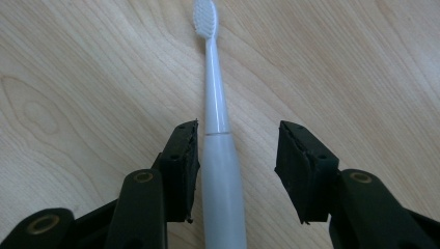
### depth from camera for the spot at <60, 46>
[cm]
The spot at <60, 46> is at a depth of 13.9 cm.

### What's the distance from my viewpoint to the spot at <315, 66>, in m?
The spot at <315, 66> sits 0.157 m from the camera.

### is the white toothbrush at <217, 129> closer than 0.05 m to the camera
no

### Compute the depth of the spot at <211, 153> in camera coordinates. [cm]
Along the camera's viewing axis, the spot at <211, 153> is 12.9 cm out.

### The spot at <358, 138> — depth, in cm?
The distance between the lens and the spot at <358, 138> is 16.0 cm.

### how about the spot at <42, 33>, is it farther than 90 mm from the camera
yes

